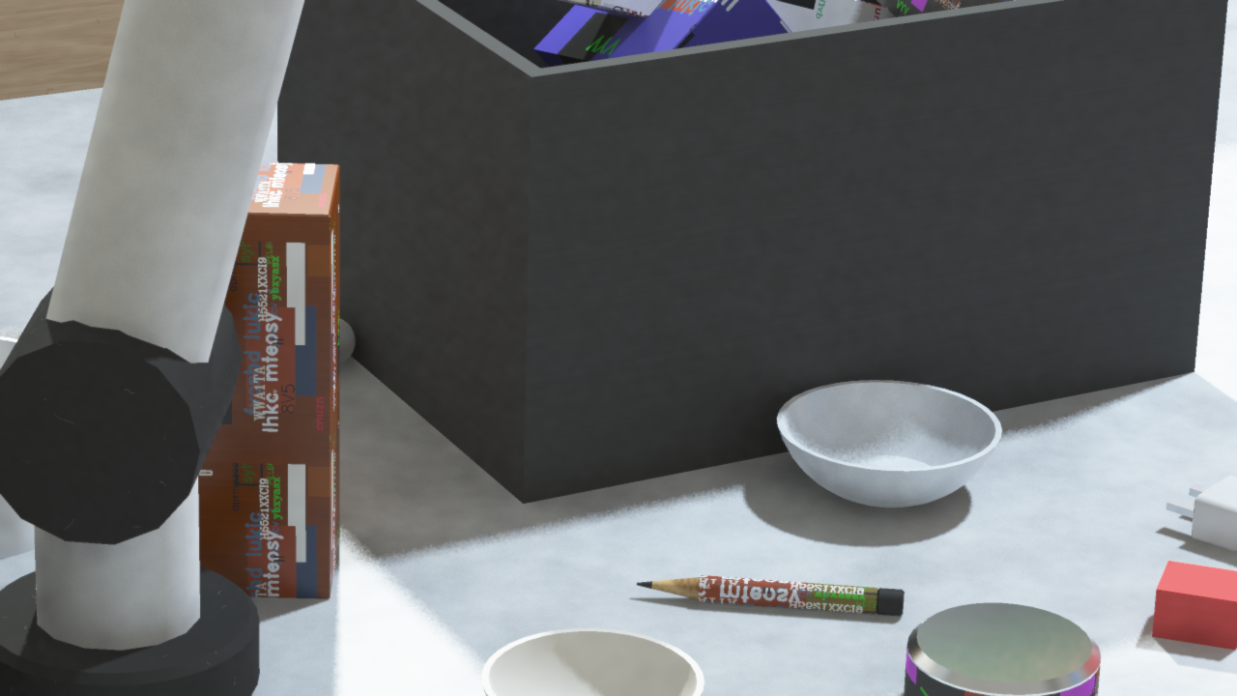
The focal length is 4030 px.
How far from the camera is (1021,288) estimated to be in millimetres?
2068

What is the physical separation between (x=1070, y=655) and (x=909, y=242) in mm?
330

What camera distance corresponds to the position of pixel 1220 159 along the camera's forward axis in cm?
245.2

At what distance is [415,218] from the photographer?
203.0 cm

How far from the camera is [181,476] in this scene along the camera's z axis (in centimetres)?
168.5

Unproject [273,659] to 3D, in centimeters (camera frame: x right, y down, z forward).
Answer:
(-15.5, 14.0, 180.9)

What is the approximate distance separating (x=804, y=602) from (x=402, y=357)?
309mm

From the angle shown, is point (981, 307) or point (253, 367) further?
point (981, 307)

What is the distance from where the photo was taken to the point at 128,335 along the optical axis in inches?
66.06

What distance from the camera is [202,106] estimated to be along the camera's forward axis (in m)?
1.639

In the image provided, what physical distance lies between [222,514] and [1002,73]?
0.461 metres

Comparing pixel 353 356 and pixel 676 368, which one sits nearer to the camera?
pixel 676 368

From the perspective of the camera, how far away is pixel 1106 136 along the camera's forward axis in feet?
6.754

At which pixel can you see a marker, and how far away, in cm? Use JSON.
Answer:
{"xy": [785, 594], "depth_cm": 186.3}

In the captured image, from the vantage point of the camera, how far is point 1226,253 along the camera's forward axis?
7.568ft

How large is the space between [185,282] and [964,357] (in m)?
0.532

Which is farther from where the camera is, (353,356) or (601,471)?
(353,356)

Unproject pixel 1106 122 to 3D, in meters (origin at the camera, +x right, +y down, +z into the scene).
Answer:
(0.249, -0.115, 2.055)
